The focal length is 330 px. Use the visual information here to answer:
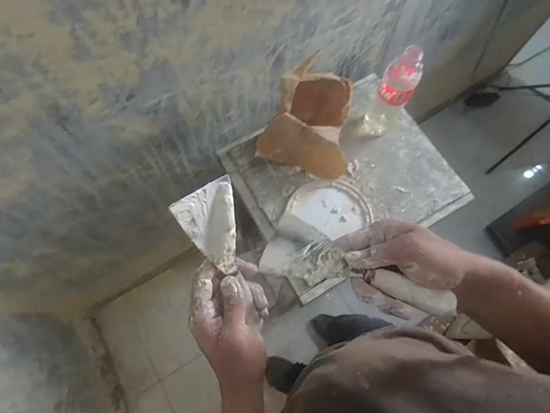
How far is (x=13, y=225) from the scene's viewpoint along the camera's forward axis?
0.713m

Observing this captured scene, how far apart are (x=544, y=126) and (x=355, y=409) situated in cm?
190.2

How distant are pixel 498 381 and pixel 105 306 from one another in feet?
4.723

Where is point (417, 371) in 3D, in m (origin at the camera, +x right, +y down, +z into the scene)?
(0.137, 0.158, 0.317)

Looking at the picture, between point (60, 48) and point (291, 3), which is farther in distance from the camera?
point (291, 3)

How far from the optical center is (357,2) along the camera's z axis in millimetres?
720

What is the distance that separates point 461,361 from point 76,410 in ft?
3.864

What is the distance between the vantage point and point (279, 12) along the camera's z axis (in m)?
0.624

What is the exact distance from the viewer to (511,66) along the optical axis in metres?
2.012

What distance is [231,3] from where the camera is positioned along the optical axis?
0.551 metres

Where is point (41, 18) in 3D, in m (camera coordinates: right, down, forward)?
(-0.290, -0.233, 0.416)

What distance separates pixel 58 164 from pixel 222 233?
0.491m

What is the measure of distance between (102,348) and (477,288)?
143.8 centimetres

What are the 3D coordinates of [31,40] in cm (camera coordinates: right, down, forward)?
(-31.4, -21.5, 43.2)

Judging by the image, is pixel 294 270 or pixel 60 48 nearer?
pixel 294 270

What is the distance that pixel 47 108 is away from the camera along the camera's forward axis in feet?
1.735

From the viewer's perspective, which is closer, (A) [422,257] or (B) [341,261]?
(A) [422,257]

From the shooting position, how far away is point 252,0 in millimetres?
570

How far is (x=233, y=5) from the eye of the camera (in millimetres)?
557

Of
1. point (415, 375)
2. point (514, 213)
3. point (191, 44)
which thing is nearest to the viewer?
point (415, 375)

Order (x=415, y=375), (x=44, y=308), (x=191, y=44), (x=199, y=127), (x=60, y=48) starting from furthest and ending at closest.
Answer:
(x=44, y=308) > (x=199, y=127) > (x=191, y=44) > (x=60, y=48) > (x=415, y=375)

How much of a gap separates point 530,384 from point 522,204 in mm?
1678

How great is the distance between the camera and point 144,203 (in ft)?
3.071
